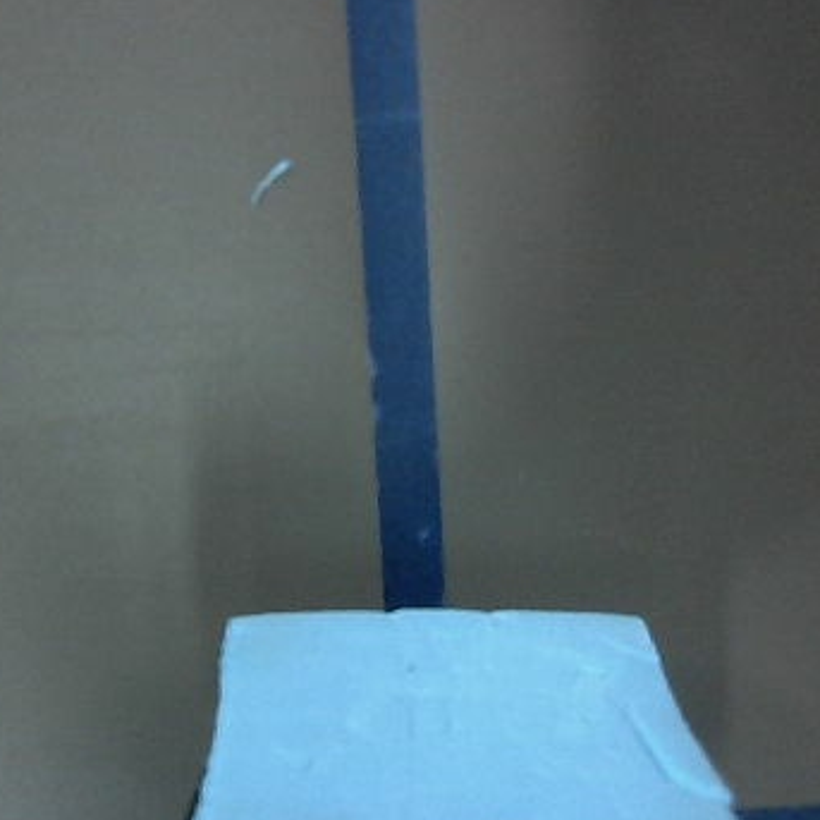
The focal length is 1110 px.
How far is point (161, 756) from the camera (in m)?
0.19
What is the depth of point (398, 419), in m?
0.17
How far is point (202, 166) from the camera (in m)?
0.17
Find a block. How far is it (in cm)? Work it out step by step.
Location: (455, 802)
Edge pixels: (199, 802), (730, 802)
Size in the image = 730 - 199 = 531 px
Actual size ≈ 5.8 cm
Distance = focal length · actual size / size in the image = 1110 · 5.8 / 531 = 12.1 cm
